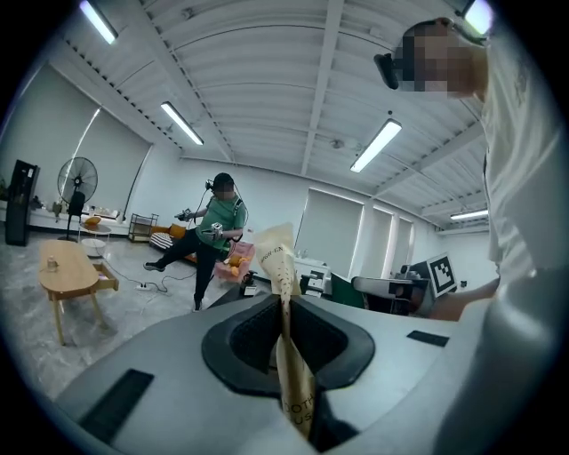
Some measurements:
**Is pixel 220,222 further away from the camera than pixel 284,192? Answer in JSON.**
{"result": false}

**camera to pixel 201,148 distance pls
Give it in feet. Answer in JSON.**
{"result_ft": 10.7}

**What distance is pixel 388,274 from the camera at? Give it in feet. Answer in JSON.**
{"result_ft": 10.2}

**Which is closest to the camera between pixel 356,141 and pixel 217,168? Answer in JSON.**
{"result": "pixel 356,141"}

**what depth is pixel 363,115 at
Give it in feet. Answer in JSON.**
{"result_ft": 4.5}

